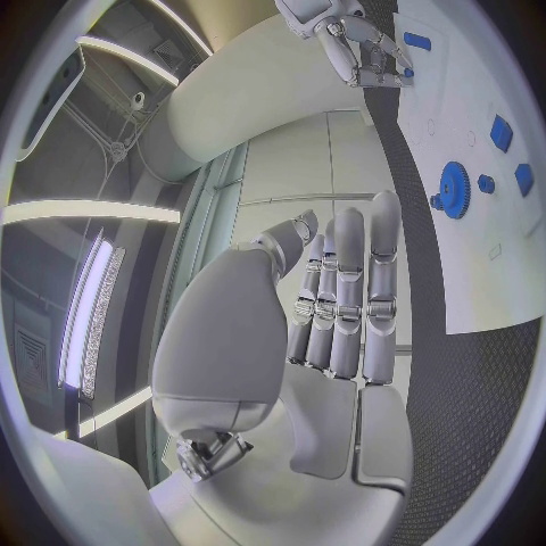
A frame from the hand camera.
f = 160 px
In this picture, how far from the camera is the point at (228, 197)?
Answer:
1.82 m
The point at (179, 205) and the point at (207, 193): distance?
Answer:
0.42 m
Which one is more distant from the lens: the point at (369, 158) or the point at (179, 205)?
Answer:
the point at (179, 205)
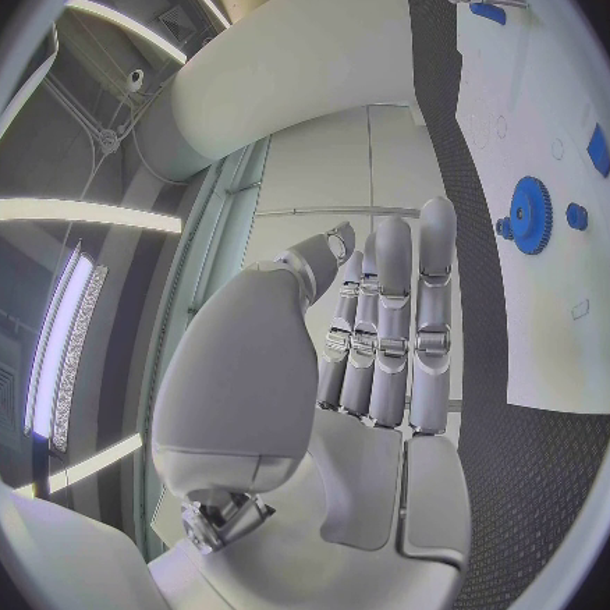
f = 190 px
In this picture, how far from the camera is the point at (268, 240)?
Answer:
1.35 m
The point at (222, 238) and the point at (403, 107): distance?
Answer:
1.96 m
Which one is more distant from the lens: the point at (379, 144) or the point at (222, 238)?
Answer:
the point at (222, 238)
